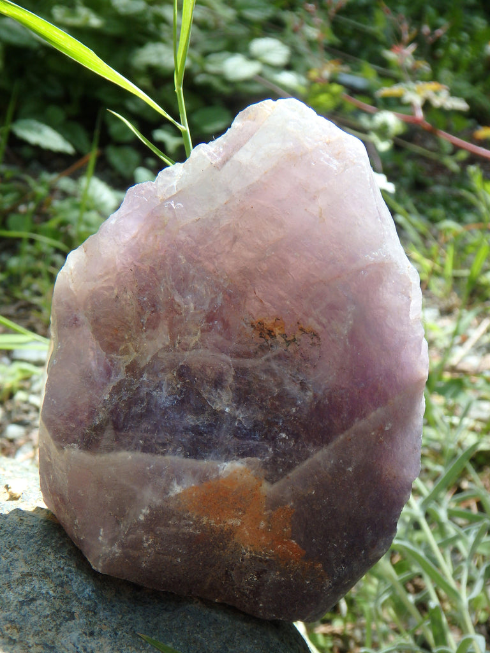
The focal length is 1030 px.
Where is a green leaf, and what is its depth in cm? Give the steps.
Location: (449, 476)
Endpoints: (420, 509), (478, 442)
Apparent size = sqrt((478 - 420)^2 + (509 - 442)^2) = 89 px
Real size: about 3.1 cm
Depth = focal length * real size / apparent size = 1030 * 3.1 / 89 = 35.9 cm
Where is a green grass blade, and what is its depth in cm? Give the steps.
Location: (144, 139)
Endpoints: (108, 109), (173, 164)
Apparent size = sqrt((173 - 108)^2 + (164 - 109)^2) = 85 px
Real size: about 2.6 cm
Depth = focal length * real size / apparent size = 1030 * 2.6 / 85 = 31.5 cm
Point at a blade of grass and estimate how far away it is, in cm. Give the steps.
Location: (89, 171)
Endpoints: (78, 238), (100, 110)
Apparent size = sqrt((100 - 78)^2 + (238 - 110)^2) = 130 px
Real size: about 6.5 cm
Depth = focal length * real size / apparent size = 1030 * 6.5 / 130 = 51.5 cm
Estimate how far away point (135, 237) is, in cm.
29.4
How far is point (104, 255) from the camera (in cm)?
29.6
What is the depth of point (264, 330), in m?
0.291
